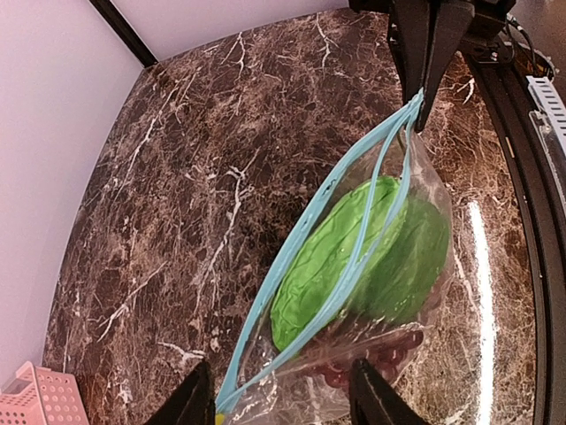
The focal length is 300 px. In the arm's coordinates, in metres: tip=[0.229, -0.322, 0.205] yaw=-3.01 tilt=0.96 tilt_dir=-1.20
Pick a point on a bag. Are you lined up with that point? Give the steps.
Bag: pixel (352, 288)
Spot straight below the gripper: (351, 365)
Offset right in the picture ≈ 0.023 m
Offset up in the picture ≈ 0.036 m
Picture right, in the arm's axes = (cos(yaw), sin(yaw)) = (cos(-3.01), sin(-3.01)) = (-0.991, -0.131)
Picture up, in the arm's axes = (-sin(yaw), cos(yaw)) = (0.131, -0.991)
Move = offset right * picture right + offset up * picture up = 0.023 * (-0.991, -0.131) + 0.036 * (0.131, -0.991) = (-0.018, -0.039) m
New position = tip + move = (0.229, -0.322) + (-0.018, -0.039) = (0.211, -0.361) m
Distance to move = sqrt((-0.018)^2 + (-0.039)^2) = 0.043 m
Lined up (within 0.02 m)? 0.043 >= 0.02, so no
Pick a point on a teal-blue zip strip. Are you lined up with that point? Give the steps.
Teal-blue zip strip: pixel (334, 305)
Spot straight below the gripper: (351, 365)
Offset right in the picture ≈ 0.015 m (measured parallel to the ground, though from here the point appears left of the landing spot)
Offset up in the picture ≈ 0.028 m
Picture right, in the arm's axes = (cos(yaw), sin(yaw)) = (cos(-3.01), sin(-3.01)) = (-0.991, -0.131)
Picture up, in the arm's axes = (-sin(yaw), cos(yaw)) = (0.131, -0.991)
Move = offset right * picture right + offset up * picture up = 0.015 * (-0.991, -0.131) + 0.028 * (0.131, -0.991) = (-0.011, -0.030) m
New position = tip + move = (0.229, -0.322) + (-0.011, -0.030) = (0.218, -0.352) m
Distance to move = sqrt((-0.011)^2 + (-0.030)^2) = 0.032 m
Lined up (within 0.02 m)? 0.032 >= 0.02, so no
